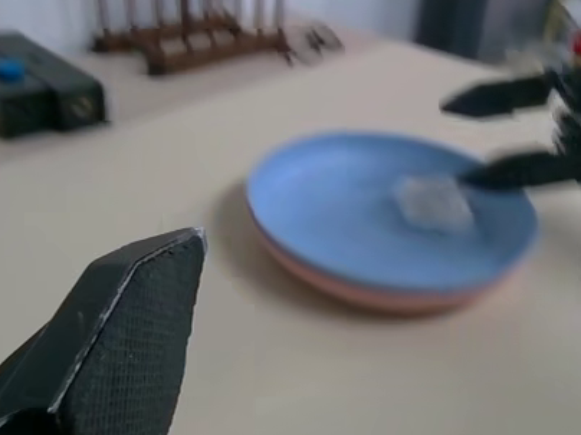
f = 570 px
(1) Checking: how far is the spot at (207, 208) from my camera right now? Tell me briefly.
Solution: The camera is separated from the spot at (207, 208) by 39.4cm.
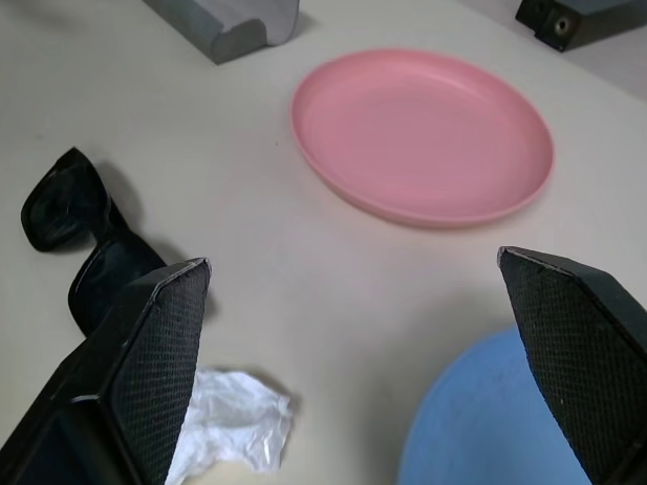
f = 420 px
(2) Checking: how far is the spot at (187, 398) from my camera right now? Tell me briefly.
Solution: The camera is separated from the spot at (187, 398) by 8.3cm.
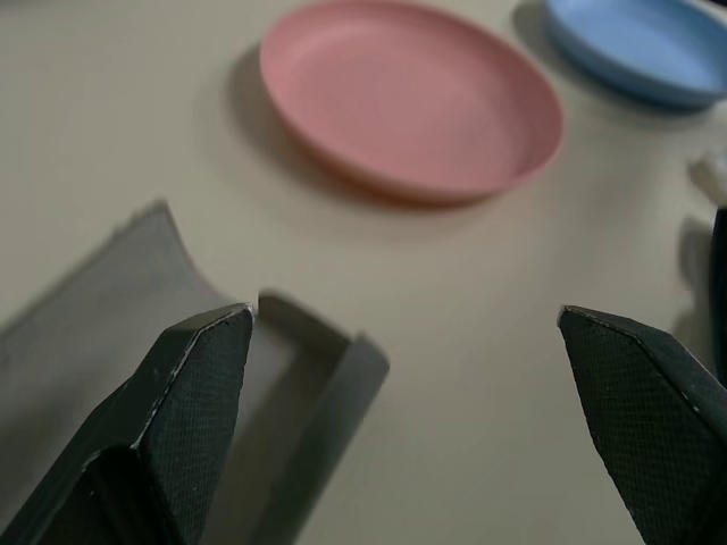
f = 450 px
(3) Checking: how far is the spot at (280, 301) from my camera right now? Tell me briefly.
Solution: The camera is separated from the spot at (280, 301) by 17.4cm.
